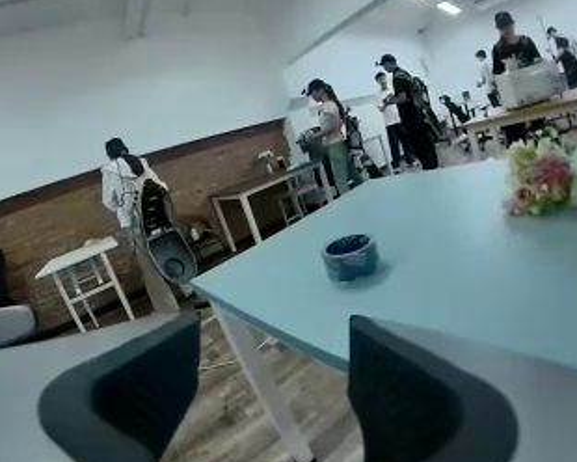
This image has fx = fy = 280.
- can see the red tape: No.
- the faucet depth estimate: Faucet not found.
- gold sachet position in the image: Not in view.
